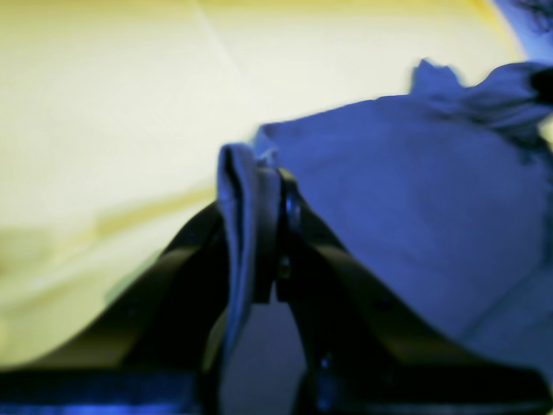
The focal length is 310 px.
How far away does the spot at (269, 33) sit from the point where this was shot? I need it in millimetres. 327 millimetres
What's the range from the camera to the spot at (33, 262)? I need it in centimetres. 16 centimetres
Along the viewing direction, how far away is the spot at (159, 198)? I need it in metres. 0.21 metres
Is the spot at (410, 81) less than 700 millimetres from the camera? yep
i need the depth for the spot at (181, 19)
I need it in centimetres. 29 centimetres
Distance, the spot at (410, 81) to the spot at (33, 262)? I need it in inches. 16 inches
